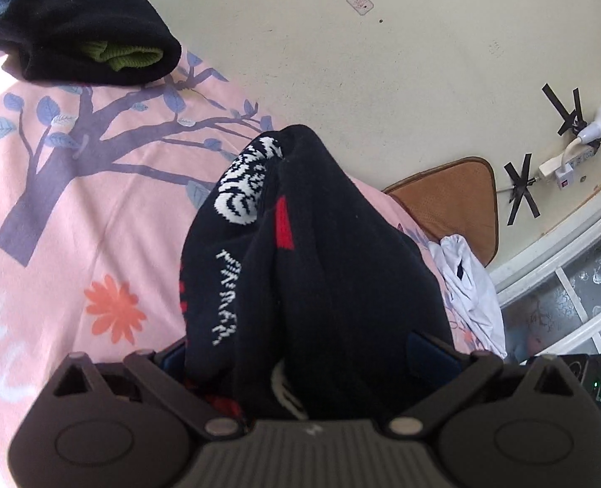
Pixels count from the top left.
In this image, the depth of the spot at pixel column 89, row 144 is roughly 16cm.
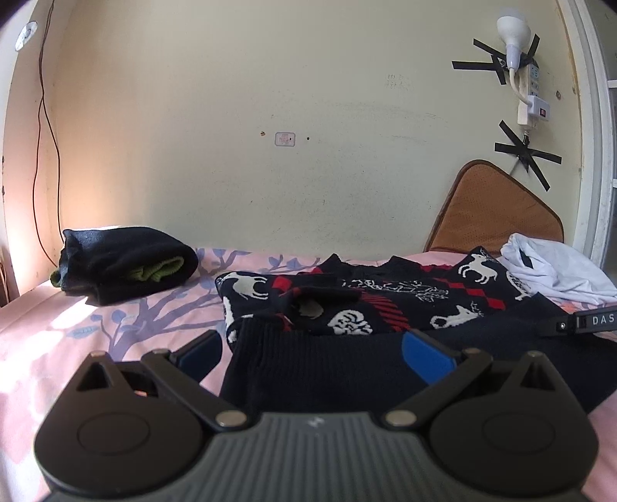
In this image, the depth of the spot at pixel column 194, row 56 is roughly 38cm.
